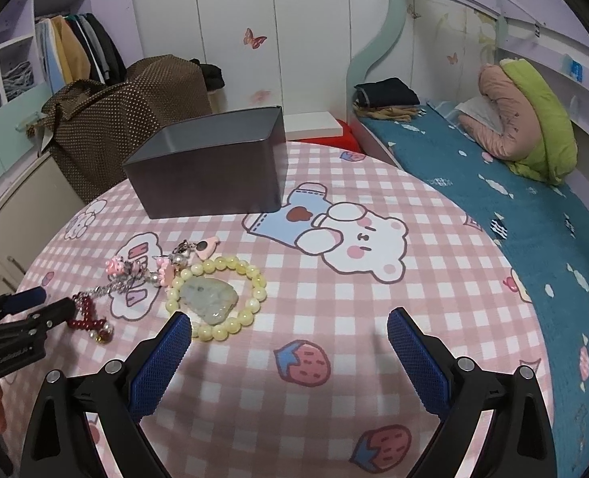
Work out how far the dark open box at <211, 171> is from the camera's viewpoint. -> 0.188 m.
Work out how far the blue sheet at <492, 196> is from the camera's viewpoint. -> 0.674 m.
Work out how far point <378, 299> is from the camera's viewpoint. -> 0.150 m.
